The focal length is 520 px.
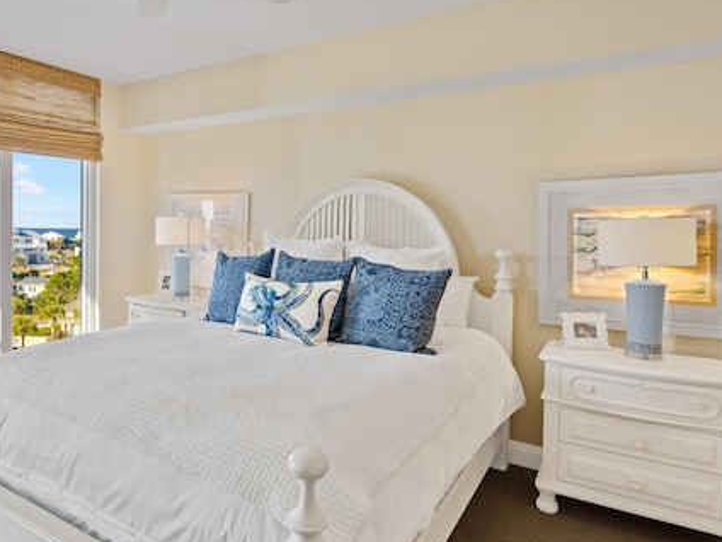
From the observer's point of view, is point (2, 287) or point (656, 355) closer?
point (656, 355)

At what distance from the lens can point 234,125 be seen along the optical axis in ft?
13.3

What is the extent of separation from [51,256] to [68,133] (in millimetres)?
1002

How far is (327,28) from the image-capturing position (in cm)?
310

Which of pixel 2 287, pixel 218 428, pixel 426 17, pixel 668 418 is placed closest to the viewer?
pixel 218 428

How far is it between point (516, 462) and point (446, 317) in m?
0.93

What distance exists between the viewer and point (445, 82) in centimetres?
300

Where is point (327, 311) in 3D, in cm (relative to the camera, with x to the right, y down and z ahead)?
(-17, 19, 257)

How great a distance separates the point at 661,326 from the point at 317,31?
8.10ft

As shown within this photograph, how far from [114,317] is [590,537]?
12.7 ft

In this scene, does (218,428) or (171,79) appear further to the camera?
(171,79)

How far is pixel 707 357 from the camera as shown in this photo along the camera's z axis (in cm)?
271

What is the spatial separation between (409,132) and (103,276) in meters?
2.90

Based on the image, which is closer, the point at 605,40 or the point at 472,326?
the point at 605,40

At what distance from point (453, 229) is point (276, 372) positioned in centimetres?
167

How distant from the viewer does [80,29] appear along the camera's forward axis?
3.03 meters

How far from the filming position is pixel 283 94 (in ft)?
11.4

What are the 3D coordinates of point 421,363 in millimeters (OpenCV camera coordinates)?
(242, 384, 2237)

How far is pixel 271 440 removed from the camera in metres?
1.42

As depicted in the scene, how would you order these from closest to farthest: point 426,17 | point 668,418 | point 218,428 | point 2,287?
point 218,428 < point 668,418 < point 426,17 < point 2,287

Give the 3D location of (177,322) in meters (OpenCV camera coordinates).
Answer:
(-1.04, 0.29, 2.85)

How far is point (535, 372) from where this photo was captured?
10.1 ft

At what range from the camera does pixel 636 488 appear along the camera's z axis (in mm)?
2461
